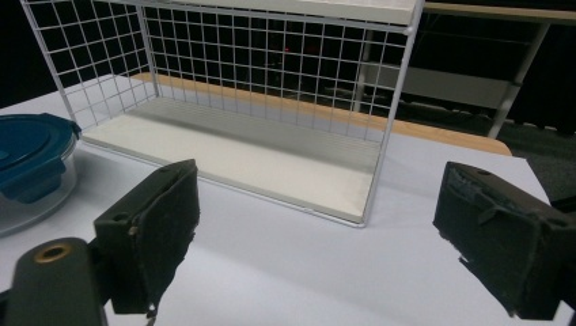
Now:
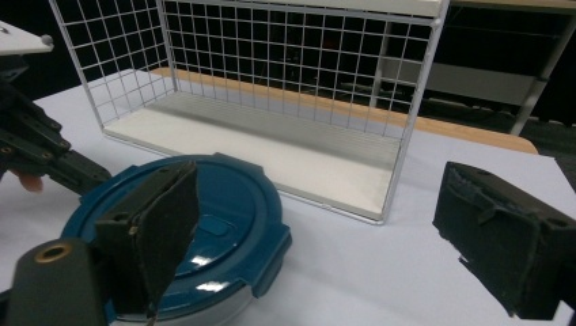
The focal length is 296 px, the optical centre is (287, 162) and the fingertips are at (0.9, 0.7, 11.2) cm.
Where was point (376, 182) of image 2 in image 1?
[358, 186]
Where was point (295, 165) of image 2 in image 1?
[277, 169]
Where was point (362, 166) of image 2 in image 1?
[343, 170]
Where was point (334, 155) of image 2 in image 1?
[316, 159]
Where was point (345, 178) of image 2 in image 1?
[327, 182]
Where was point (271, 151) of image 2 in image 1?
[253, 156]
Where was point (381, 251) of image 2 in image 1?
[362, 254]
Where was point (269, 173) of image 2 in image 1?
[251, 178]
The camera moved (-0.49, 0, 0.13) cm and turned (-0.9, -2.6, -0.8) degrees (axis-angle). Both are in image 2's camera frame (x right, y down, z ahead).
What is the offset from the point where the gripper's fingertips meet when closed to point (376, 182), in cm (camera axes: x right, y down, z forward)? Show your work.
Match in image 1: (358, 186)
Lens distortion: small
With the camera's turn undone = (358, 186) rotated by (0.9, 2.6, 0.8) degrees = (372, 183)
Disparity in x = 372 - 376 = -4 px, too small to triangulate
Depth by eye ≈ 32.9 cm
Right of the camera = (x - centre x) * depth / focal length = (376 - 287) * 32.9 / 296 = 9.9 cm
Down from the camera = (y - centre y) * depth / focal length = (182 - 162) * 32.9 / 296 = 2.2 cm
From the fingertips = (right, down, depth) - fingertips = (9.9, 2.2, 32.9) - (0.9, 0.7, 11.2) = (9.0, 1.5, 21.7) cm
Between the fingers? no
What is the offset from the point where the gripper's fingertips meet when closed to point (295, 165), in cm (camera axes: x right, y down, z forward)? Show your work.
Match in image 1: (277, 169)
Lens distortion: small
With the camera's turn undone = (277, 169) rotated by (0.9, 2.6, 0.8) degrees = (290, 164)
Disparity in x = 290 - 295 = -5 px, too small to triangulate
Depth by eye ≈ 35.3 cm
Right of the camera = (x - centre x) * depth / focal length = (295 - 287) * 35.3 / 296 = 1.0 cm
Down from the camera = (y - centre y) * depth / focal length = (165 - 162) * 35.3 / 296 = 0.4 cm
From the fingertips = (right, down, depth) - fingertips = (1.0, 0.4, 35.3) - (0.9, 0.7, 11.2) = (0.1, -0.3, 24.1) cm
Between the fingers? no
